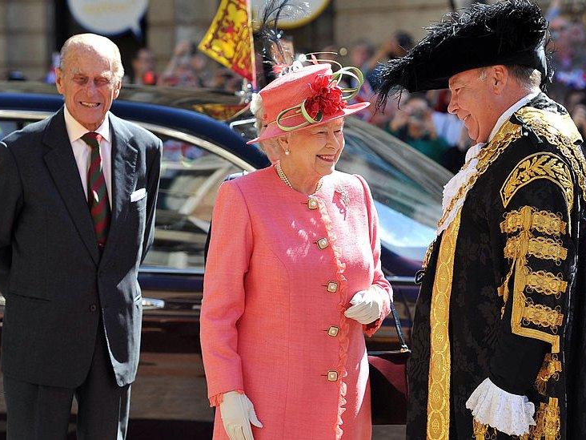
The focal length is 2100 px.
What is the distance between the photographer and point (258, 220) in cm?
599

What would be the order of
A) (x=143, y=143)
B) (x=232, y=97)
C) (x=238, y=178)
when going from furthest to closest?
(x=232, y=97) → (x=143, y=143) → (x=238, y=178)

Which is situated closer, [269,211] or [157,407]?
[269,211]

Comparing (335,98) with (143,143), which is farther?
(143,143)

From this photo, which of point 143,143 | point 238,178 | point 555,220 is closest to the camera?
point 555,220

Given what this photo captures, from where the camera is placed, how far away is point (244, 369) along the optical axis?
19.8 ft

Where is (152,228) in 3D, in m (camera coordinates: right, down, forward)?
(-0.51, 0.03, 7.59)

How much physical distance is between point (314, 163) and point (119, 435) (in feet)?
5.09

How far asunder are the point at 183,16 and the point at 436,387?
82.6 ft

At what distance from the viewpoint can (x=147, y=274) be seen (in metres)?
8.34

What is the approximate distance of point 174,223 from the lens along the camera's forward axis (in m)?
8.92

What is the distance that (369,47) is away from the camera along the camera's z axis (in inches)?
901

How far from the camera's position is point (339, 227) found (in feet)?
20.3

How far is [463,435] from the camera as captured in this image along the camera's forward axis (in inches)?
221

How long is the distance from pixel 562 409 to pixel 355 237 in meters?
1.18

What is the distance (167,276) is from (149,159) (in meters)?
0.98

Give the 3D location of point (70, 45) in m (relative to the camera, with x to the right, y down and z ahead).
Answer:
(-0.75, -0.59, 7.09)

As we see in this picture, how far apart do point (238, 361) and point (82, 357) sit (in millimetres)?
1179

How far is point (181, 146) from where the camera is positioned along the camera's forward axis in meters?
8.59

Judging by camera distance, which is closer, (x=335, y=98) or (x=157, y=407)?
(x=335, y=98)

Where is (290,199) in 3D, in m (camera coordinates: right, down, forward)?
(-0.01, -0.06, 6.11)

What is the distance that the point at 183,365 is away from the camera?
813 cm

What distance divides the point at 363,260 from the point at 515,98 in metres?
0.83
